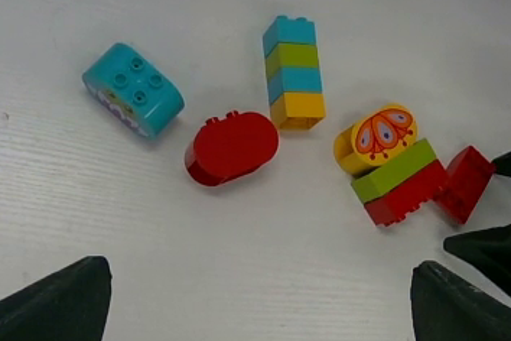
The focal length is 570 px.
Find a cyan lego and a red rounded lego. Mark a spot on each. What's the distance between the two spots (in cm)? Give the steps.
Cyan lego: pixel (124, 81), depth ≈ 35.9 cm
Red rounded lego: pixel (233, 146), depth ≈ 38.5 cm
Gap across the image ≈ 7.8 cm
Depth gap = 38.5 - 35.9 = 2.6 cm
Distance = sqrt(gap across the image^2 + depth gap^2) = sqrt(7.8^2 + 2.6^2) = 8.2 cm
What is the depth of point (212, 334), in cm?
38.8
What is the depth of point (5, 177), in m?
0.360
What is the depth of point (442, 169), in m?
0.445
